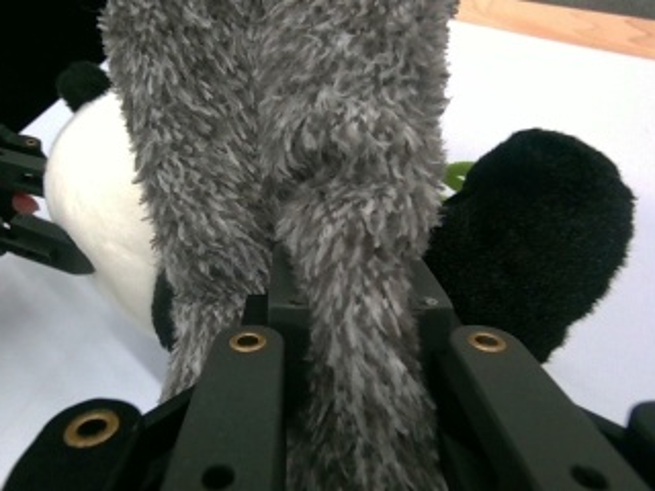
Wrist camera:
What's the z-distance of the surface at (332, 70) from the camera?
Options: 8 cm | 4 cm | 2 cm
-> 8 cm
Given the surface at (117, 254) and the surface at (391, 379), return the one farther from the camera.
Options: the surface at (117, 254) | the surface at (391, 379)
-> the surface at (117, 254)
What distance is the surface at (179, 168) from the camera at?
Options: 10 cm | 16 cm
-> 10 cm
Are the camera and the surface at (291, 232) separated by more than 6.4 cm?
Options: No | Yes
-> Yes
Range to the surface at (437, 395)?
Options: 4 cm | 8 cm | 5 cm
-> 8 cm
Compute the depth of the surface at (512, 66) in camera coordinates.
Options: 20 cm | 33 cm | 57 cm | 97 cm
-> 33 cm
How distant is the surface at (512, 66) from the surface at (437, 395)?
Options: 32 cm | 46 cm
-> 32 cm
